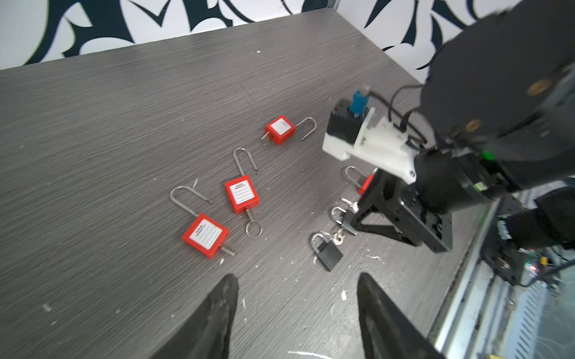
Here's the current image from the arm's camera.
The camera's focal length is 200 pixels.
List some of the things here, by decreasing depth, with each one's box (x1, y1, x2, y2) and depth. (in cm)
1. red padlock: [262, 115, 317, 145]; 37.8 cm
2. small metal key: [318, 228, 345, 246]; 32.7 cm
3. black padlock: [311, 233, 343, 271]; 30.2 cm
4. red padlock: [225, 148, 263, 238]; 30.1 cm
5. red padlock: [170, 186, 235, 259]; 26.5 cm

